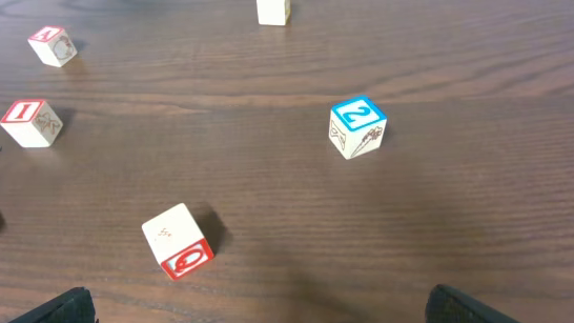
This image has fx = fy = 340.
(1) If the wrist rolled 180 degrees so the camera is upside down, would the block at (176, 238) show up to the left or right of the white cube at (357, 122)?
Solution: right
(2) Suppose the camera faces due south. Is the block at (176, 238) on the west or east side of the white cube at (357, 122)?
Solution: east
